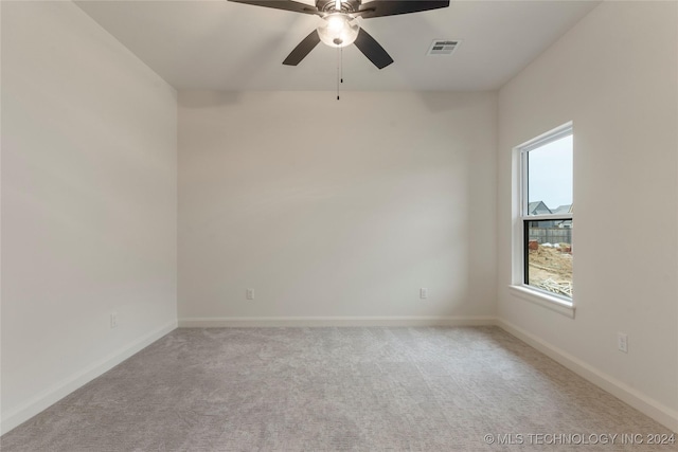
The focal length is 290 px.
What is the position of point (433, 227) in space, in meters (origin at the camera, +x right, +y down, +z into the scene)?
(1.18, 0.01, 3.62)

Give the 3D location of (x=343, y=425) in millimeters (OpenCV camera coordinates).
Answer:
(29, 1193, 1747)

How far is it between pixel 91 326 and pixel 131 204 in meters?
1.12

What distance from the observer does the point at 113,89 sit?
2.56m

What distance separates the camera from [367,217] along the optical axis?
362 centimetres

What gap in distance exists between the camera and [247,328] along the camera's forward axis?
11.5 feet

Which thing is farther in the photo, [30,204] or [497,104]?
[497,104]

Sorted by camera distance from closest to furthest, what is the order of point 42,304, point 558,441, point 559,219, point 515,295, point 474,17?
point 558,441 → point 42,304 → point 474,17 → point 559,219 → point 515,295

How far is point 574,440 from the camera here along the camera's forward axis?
1.61 m

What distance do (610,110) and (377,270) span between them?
252cm

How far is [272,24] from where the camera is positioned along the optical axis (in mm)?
2381

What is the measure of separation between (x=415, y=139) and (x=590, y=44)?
5.65 ft

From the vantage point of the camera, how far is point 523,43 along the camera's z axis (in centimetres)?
263

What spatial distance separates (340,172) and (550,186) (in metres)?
2.20

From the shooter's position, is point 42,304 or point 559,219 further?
point 559,219

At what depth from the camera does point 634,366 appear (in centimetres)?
193

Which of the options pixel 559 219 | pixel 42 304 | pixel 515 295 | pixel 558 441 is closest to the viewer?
pixel 558 441

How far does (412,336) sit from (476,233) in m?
1.49

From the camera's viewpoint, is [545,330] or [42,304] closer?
[42,304]

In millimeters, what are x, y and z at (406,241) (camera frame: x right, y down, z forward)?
(834, 197, 3617)

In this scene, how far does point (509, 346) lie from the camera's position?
9.57 feet

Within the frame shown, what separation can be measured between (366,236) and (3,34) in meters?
3.25

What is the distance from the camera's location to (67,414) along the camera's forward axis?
6.15 feet
